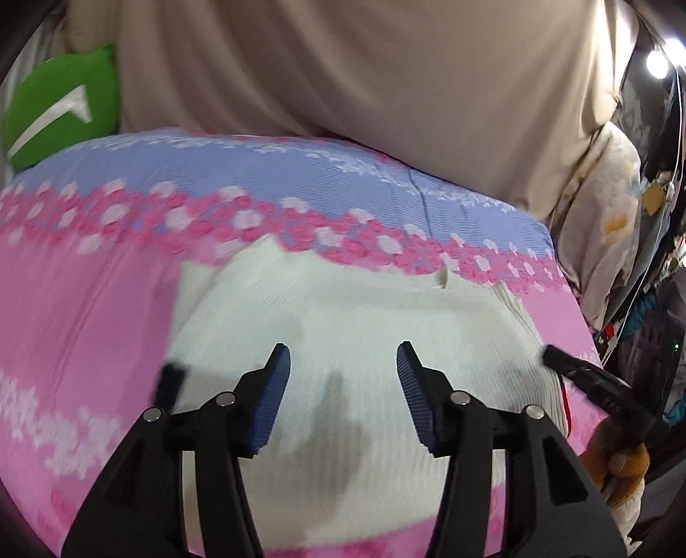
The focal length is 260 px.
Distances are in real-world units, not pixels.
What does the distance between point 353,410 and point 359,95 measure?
0.49 meters

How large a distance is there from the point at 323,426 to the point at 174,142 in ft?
1.51

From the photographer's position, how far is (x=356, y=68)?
35.8cm

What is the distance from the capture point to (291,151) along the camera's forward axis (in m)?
0.41

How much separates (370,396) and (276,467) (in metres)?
0.09

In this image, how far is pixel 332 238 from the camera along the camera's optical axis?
0.33 meters

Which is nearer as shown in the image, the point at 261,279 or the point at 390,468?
the point at 390,468

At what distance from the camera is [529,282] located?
457 mm

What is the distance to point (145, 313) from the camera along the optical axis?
0.19 metres

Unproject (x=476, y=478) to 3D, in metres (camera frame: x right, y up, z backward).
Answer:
(0.033, -0.048, -0.044)

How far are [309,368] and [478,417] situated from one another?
13.5 cm

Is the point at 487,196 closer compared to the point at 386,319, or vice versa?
the point at 386,319

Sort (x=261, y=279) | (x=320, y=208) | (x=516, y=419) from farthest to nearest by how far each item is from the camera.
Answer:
(x=320, y=208)
(x=261, y=279)
(x=516, y=419)

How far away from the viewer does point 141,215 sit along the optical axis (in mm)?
246

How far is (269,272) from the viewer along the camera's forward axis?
0.22 metres

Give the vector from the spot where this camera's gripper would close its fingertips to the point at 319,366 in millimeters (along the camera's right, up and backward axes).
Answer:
(-17, -29, -54)

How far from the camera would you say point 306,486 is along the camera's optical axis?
0.13 m

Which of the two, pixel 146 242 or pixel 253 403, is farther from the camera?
pixel 146 242

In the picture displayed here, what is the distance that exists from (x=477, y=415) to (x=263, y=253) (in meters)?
0.21

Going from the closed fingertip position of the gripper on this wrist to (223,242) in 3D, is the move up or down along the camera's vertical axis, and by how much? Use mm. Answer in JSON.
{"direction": "up", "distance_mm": 76}

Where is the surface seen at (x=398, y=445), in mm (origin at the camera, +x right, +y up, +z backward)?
(41, -119, -160)

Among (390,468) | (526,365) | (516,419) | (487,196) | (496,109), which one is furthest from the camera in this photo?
(487,196)

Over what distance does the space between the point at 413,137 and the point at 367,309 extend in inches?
16.99

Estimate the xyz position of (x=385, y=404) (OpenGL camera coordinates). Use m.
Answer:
(0.032, -0.094, -0.180)

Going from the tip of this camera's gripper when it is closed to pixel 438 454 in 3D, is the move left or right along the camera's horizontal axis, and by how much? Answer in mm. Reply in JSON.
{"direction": "right", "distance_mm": 30}

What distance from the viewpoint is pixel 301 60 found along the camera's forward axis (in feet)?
1.12

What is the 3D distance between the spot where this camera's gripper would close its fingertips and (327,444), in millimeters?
76
